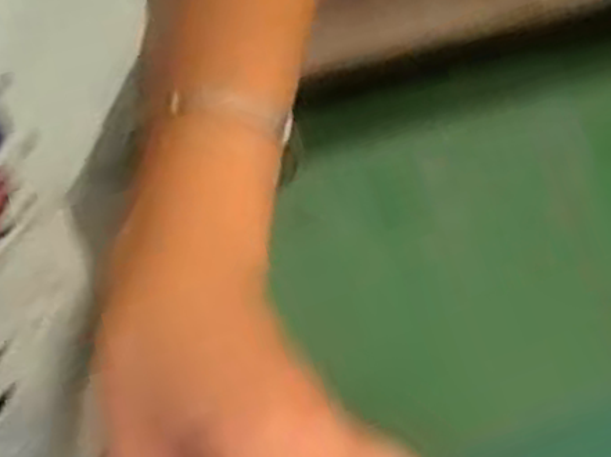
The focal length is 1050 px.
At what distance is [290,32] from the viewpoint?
0.390 m

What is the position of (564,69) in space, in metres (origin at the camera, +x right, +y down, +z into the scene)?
(0.331, -0.203, 1.329)

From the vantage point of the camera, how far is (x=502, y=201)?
4.124 feet

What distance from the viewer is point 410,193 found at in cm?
122.1

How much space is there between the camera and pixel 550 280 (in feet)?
4.091

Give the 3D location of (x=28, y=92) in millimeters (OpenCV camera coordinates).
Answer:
(-59, -29, 221)

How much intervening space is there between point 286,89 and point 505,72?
97.0 cm

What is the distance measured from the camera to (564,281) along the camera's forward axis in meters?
1.254

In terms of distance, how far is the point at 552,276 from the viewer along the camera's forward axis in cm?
125.0

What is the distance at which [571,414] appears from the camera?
1197 millimetres

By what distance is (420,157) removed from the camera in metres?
1.234

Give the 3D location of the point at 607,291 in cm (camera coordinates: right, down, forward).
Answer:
(36.4, 7.5, 126.3)

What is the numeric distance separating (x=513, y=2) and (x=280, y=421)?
3.235 ft

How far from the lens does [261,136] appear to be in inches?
14.38
